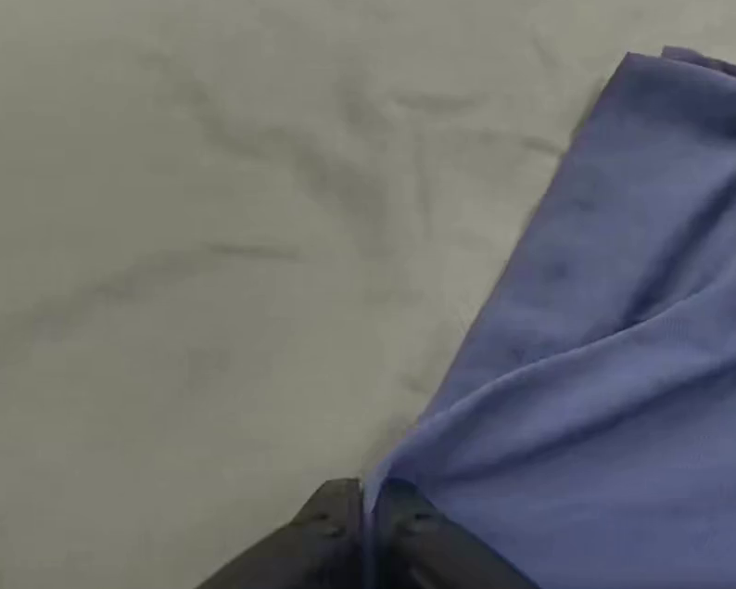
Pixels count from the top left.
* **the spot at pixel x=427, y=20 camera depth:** 29.3 centimeters
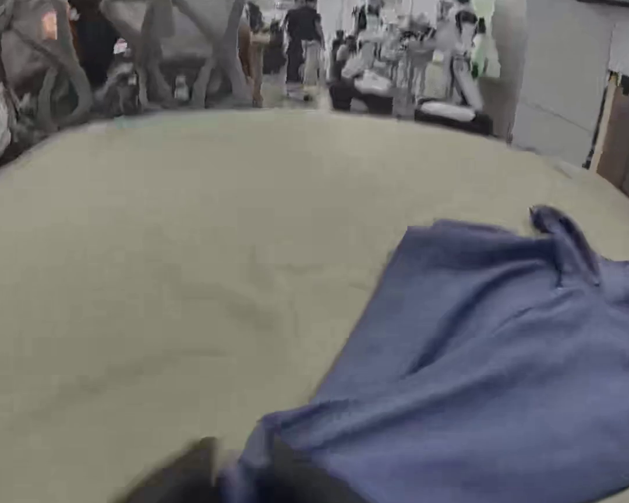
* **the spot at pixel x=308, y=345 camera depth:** 23.2 centimeters
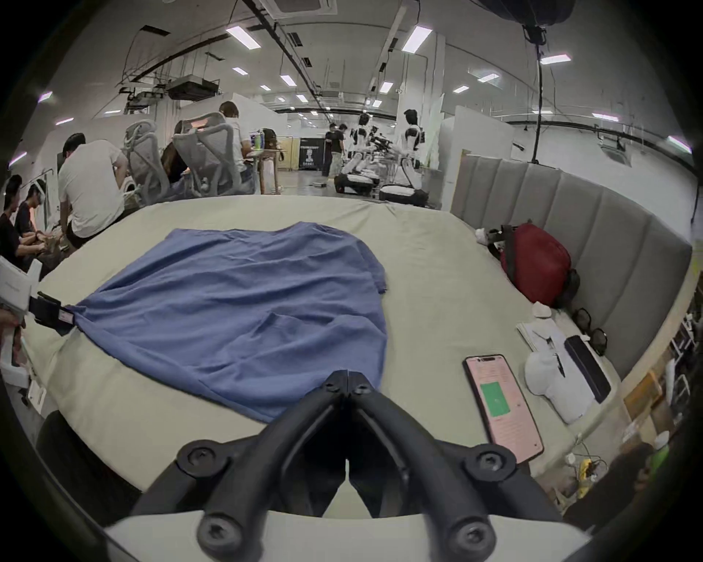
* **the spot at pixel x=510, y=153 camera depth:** 213.6 centimeters
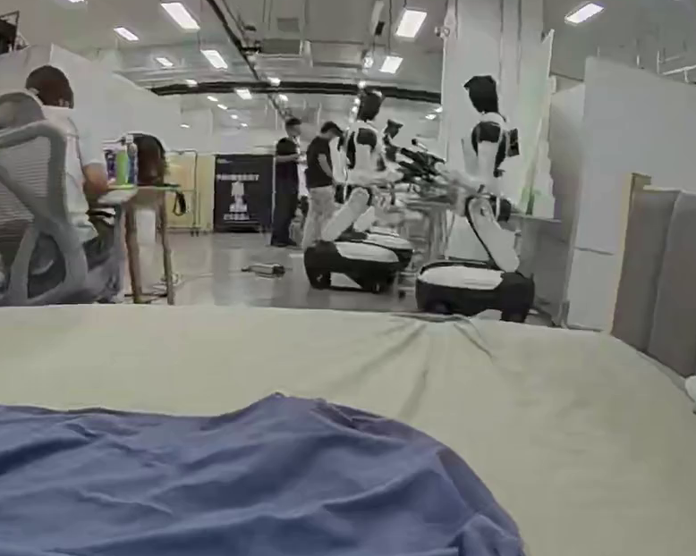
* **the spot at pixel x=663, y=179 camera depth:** 283.0 centimeters
